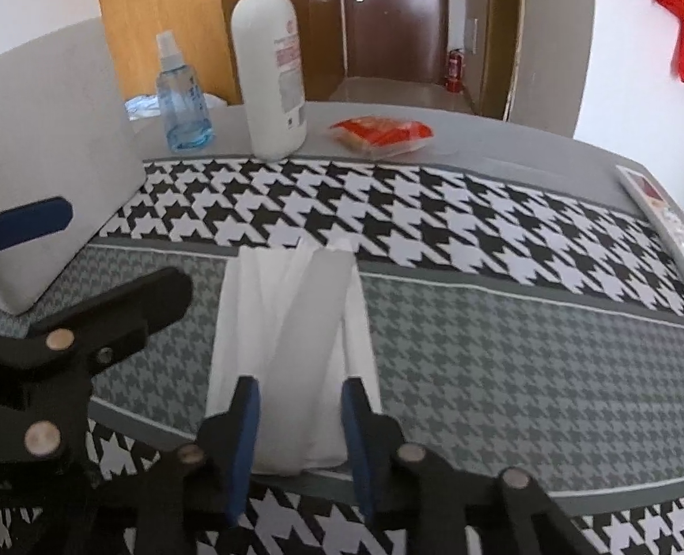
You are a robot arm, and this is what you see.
1. Give the depth of the houndstooth mat at (529,365) relative to the camera. In mm, please. Number only.
146
2. Check whether the distance from the camera to the surface at (456,64) exceeds 6000 mm.
nope
3. Is it more than 1300 mm from the camera to the surface at (479,52)?
yep
4. Give me the depth of the surface at (373,149). In mm, please. Number only.
267
5. distance camera the surface at (262,515)
In mm, please. Number only.
102
6. Please give distance of the houndstooth mat at (529,365) from the surface at (54,92). In mm, please. Number only.
308
